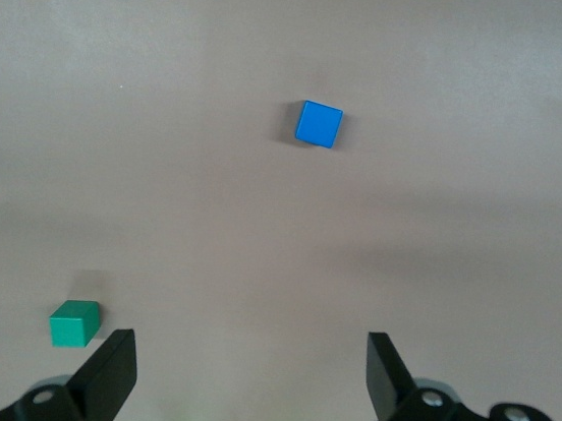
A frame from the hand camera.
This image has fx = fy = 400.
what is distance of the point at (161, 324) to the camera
62.6cm
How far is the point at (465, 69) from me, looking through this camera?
52.4cm
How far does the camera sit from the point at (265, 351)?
64.2cm
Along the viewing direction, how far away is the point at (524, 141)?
55.3cm
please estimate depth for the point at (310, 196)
57.1cm
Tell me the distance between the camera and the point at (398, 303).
62.1cm
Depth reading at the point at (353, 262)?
60.1cm
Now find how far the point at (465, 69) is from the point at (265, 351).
51.5cm
